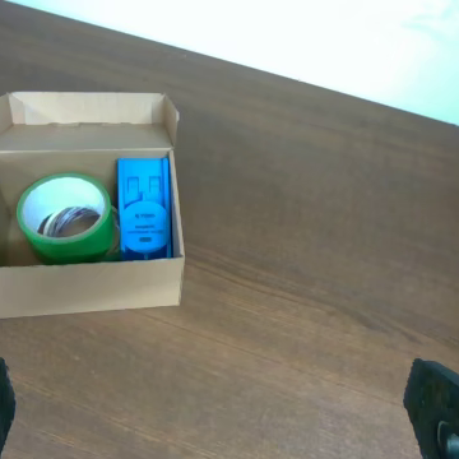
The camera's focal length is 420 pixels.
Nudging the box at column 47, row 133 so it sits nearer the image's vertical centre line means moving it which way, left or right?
right
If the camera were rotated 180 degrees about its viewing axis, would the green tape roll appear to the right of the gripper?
yes
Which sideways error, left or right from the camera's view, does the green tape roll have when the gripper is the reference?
left
